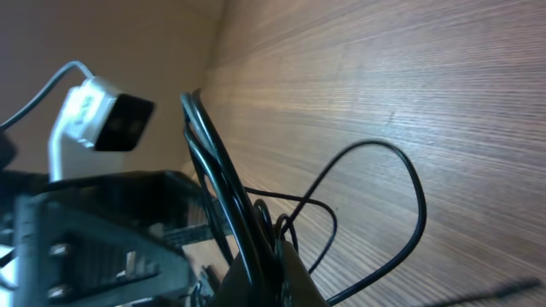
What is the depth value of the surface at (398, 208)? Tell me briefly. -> About 269mm from the camera.
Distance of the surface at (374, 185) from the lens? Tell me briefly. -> Around 298mm.
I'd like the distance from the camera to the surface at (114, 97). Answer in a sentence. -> I'd estimate 173mm.
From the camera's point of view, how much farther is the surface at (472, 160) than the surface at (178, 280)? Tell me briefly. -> by 93mm
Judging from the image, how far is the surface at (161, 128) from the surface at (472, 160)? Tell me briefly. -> approx 819mm
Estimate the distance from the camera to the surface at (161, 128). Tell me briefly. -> Around 864mm.
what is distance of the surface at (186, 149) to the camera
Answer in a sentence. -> That's 916mm.
